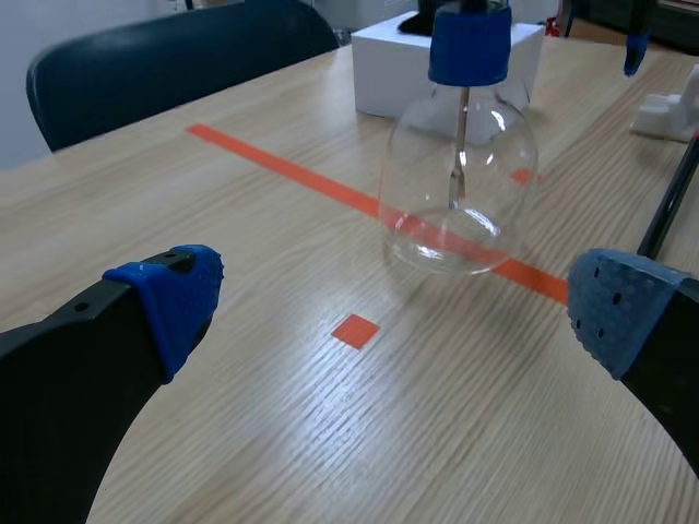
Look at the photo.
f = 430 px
Q: Which has the larger distance to the camera, the spot at (140, 308) or the spot at (599, 424)?
A: The more distant is the spot at (599, 424).
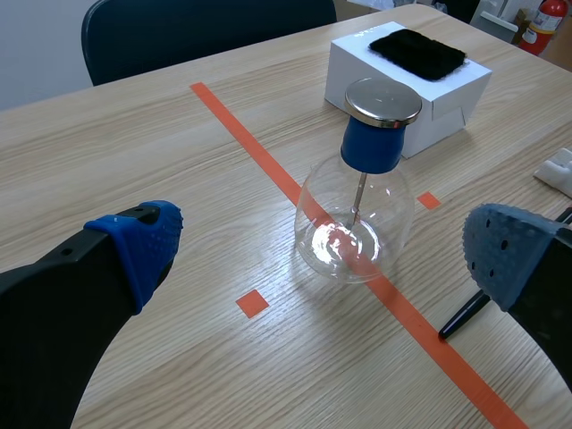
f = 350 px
Q: Which has the larger distance to the camera, the spot at (419, 59) or the spot at (212, 368)?
A: The more distant is the spot at (419, 59).
